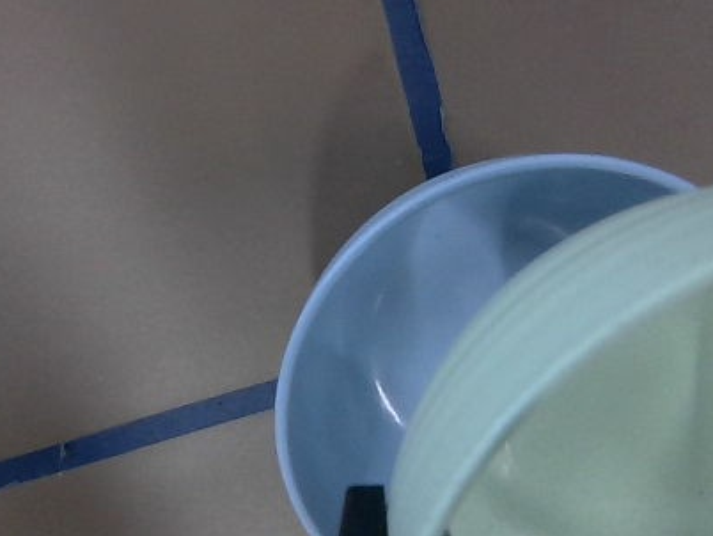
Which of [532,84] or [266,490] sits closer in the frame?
[532,84]

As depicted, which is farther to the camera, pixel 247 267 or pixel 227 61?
pixel 247 267

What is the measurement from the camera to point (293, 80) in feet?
0.769

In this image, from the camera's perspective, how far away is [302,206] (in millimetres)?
247

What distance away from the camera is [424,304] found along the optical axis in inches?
10.09

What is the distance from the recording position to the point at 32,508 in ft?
0.898

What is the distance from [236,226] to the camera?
248 mm

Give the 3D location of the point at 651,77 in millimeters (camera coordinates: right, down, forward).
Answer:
(86, -56, 244)

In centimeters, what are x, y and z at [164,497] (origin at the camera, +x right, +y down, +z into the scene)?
(-6.5, 7.7, 27.7)

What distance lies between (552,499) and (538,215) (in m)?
0.098

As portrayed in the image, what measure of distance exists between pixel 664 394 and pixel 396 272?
10.1 centimetres

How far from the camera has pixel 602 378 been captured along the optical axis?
0.541 ft

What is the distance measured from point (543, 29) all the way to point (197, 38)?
9.8cm

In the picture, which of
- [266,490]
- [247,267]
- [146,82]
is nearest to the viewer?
[146,82]

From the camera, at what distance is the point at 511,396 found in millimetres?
120

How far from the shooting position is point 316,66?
0.767 ft

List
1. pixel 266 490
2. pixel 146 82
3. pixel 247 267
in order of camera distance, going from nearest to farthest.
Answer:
pixel 146 82 → pixel 247 267 → pixel 266 490

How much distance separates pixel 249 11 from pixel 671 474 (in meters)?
0.157

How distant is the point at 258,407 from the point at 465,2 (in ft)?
0.462

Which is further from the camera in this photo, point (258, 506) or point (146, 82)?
point (258, 506)

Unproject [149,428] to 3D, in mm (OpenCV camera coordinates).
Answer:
(-67, 52, 268)

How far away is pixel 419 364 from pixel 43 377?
0.391ft

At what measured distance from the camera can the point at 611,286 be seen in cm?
12.5
